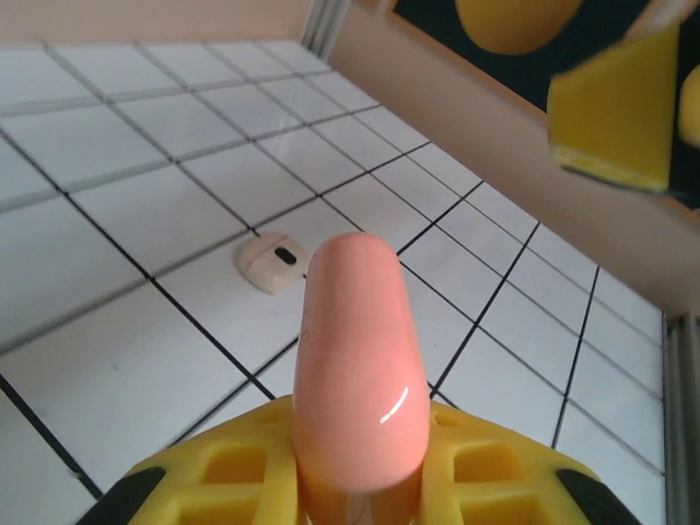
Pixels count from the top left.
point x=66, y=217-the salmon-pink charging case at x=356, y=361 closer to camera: the salmon-pink charging case at x=356, y=361
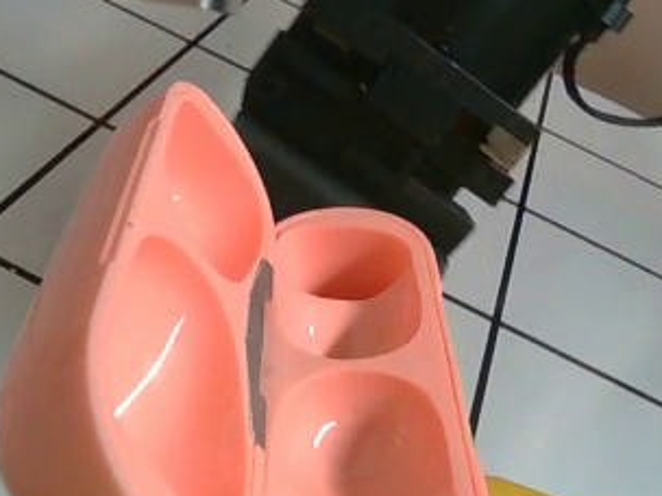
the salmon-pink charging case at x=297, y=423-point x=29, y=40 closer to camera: the salmon-pink charging case at x=297, y=423
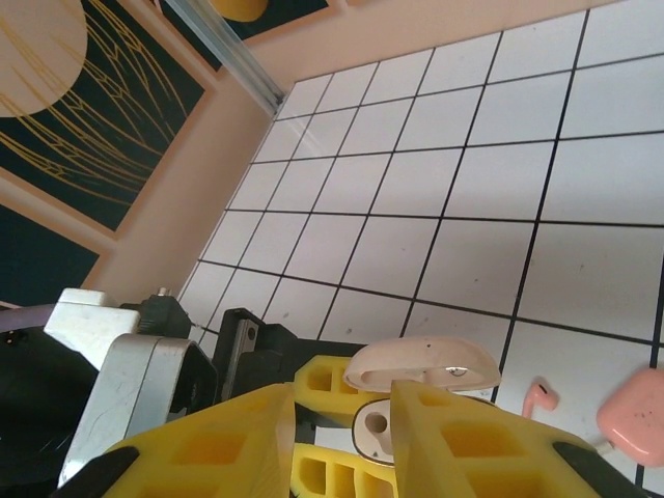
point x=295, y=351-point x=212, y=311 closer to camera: point x=295, y=351
